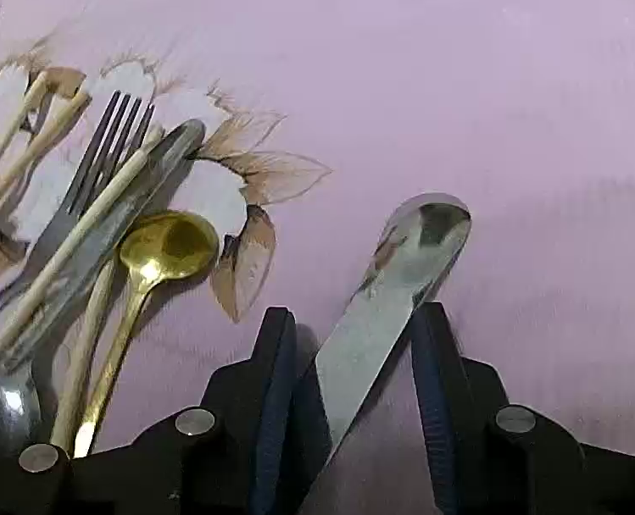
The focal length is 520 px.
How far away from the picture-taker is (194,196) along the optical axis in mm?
153

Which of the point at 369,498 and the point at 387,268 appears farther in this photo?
the point at 387,268

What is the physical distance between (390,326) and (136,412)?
67 mm

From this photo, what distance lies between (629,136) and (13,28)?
0.918 feet

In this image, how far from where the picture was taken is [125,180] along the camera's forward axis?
147 mm

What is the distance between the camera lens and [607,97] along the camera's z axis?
5.85 inches

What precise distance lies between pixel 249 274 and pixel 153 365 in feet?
0.117

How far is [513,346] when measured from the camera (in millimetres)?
119

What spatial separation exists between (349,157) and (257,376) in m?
0.079

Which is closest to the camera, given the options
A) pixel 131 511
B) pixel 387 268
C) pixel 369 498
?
pixel 131 511

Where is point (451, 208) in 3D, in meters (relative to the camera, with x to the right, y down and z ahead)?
(0.036, -0.013, 0.138)

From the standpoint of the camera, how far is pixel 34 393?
118 mm

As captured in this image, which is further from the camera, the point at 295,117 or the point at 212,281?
the point at 295,117

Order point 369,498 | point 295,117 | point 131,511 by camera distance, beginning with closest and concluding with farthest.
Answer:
point 131,511 → point 369,498 → point 295,117

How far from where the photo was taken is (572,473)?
2.60 inches

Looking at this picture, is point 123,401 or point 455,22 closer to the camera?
point 123,401

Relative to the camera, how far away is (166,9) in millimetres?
199

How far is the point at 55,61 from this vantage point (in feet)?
0.633

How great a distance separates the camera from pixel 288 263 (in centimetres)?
13.9

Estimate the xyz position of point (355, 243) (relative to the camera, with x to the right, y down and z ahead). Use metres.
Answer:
(0.010, -0.004, 0.138)

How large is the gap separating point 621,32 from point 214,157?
158 millimetres

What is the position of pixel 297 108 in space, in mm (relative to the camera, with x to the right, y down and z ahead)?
(-7, -48, 164)

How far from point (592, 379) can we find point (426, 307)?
45 mm
